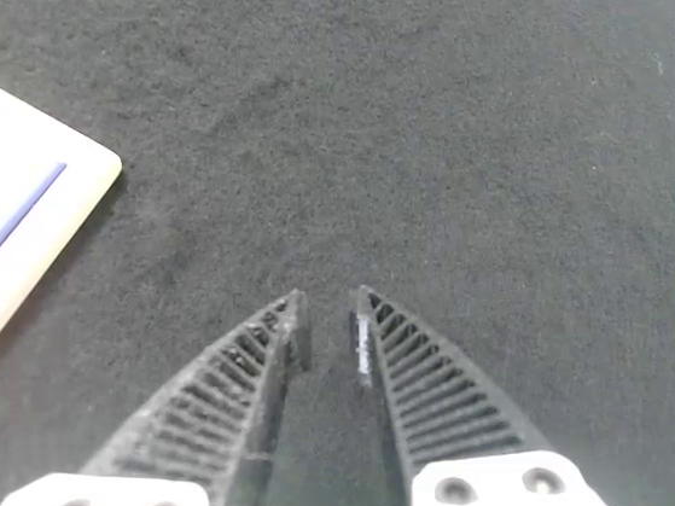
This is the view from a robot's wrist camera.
[INFO] range delta the surface at (522, 224) minus the square wooden tray at (47, 196): 6 cm.
[INFO] camera-to-surface at (665, 103) distance: 26 cm.
[INFO] depth reading for the surface at (271, 195): 18 cm.
[INFO] straight-line distance the square wooden tray at (47, 196) to the surface at (605, 24): 26 cm.
[INFO] front-most of the surface at (524, 262), the surface at (605, 24): The surface at (524, 262).
[INFO] extra depth of the surface at (560, 116) over the surface at (103, 211): 7 cm.
[INFO] the surface at (271, 195)–the surface at (524, 262) distance: 10 cm.
